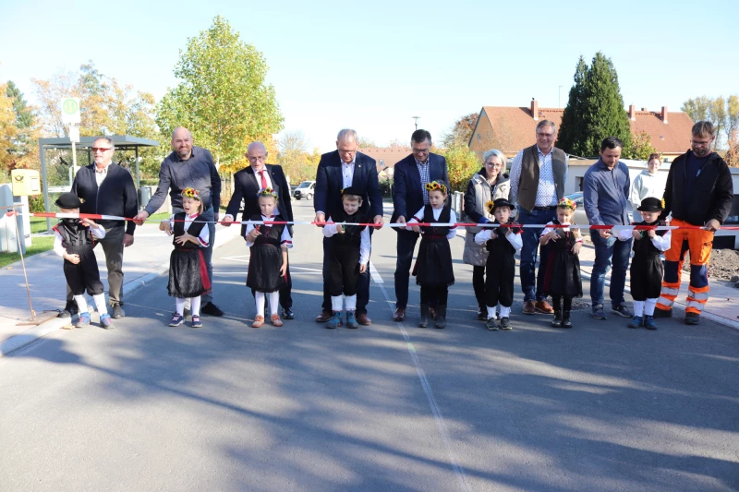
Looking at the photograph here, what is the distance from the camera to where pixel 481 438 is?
156 inches

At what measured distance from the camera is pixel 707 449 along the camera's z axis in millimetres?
3803

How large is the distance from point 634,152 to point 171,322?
40.1m

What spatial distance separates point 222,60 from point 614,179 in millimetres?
28789

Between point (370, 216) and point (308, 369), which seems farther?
point (370, 216)

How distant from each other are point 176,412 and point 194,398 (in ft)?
0.92

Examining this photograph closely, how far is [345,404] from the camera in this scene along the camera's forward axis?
4.54 meters

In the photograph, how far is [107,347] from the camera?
6.18 metres

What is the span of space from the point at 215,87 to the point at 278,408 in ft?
99.9

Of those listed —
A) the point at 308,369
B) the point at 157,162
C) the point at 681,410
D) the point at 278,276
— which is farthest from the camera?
the point at 157,162

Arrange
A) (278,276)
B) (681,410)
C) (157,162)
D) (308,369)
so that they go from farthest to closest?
1. (157,162)
2. (278,276)
3. (308,369)
4. (681,410)

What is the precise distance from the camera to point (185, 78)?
32938 mm

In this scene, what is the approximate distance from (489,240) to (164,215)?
2344cm

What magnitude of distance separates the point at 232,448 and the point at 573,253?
4.51 m

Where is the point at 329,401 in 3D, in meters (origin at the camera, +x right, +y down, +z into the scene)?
(-0.30, 1.16, 4.61)

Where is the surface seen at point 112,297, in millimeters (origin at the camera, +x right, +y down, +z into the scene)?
(-3093, 622, 7430)

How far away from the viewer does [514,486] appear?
3332mm

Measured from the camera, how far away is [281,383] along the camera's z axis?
197 inches

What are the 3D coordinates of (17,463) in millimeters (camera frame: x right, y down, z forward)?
(-2069, 1280, 3629)

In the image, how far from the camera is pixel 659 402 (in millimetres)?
4574

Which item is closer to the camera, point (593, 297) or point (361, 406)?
point (361, 406)

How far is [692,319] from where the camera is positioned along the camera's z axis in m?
6.94
